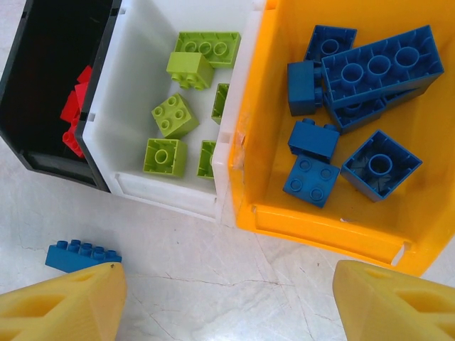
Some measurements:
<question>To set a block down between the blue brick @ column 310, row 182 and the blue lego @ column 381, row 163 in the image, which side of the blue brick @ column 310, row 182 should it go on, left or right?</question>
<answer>right</answer>
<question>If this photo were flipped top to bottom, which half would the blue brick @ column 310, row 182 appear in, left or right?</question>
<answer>right</answer>
